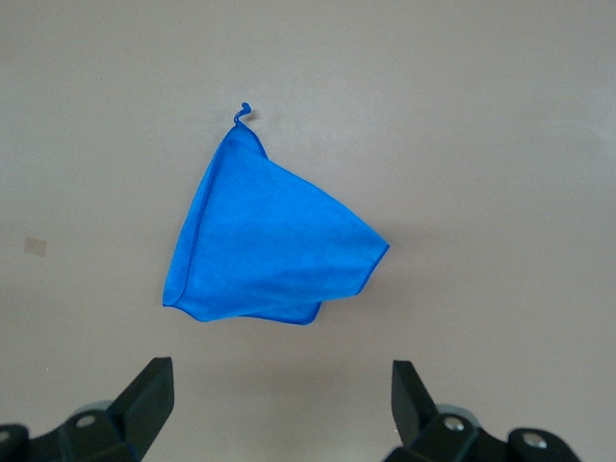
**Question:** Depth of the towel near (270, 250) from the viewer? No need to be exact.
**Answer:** 55 centimetres.

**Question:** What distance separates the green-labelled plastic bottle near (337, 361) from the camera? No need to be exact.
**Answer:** I don't see the green-labelled plastic bottle anywhere in the frame.

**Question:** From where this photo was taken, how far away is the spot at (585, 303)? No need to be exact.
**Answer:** 58 centimetres.

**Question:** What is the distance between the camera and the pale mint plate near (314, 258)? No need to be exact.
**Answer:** I don't see any pale mint plate in this image.

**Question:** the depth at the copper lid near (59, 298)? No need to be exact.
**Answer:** No copper lid in view, so I can't say.

